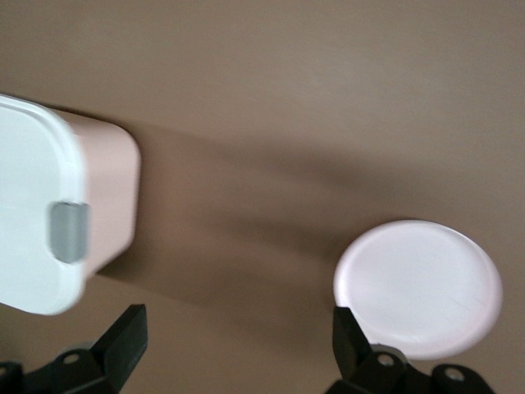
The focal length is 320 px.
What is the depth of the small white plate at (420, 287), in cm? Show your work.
Actual size ~ 20.7 cm
Opposite edges: (341, 258), (496, 319)
Apparent size = sqrt((496 - 341)**2 + (319 - 258)**2) = 167 px
Depth = focal length * actual size / apparent size = 320 * 20.7 / 167 = 39.7 cm
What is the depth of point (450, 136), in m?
0.357
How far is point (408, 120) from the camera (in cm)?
36.3
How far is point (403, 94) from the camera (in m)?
0.358
